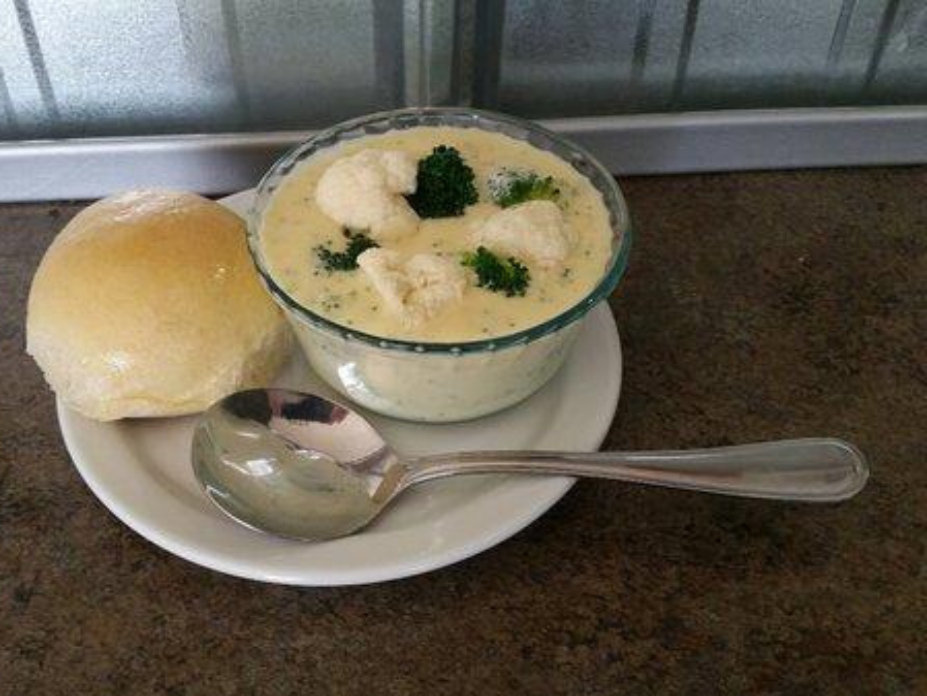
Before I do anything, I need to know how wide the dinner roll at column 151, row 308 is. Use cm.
I'd estimate 7cm.
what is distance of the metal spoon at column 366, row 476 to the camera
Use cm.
The depth is 46cm.
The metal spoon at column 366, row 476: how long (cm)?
About 18cm.
